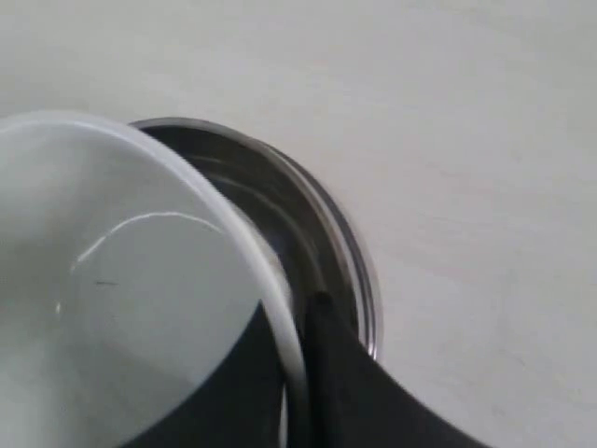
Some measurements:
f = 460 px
Estimate the camera's range to point <516, 318>. Answer: I'd say 17.9 centimeters.
what depth is point <438, 320> at Answer: About 18.9 centimeters from the camera.
What's the camera depth reading for point <282, 104>? Answer: Around 22.9 centimeters.
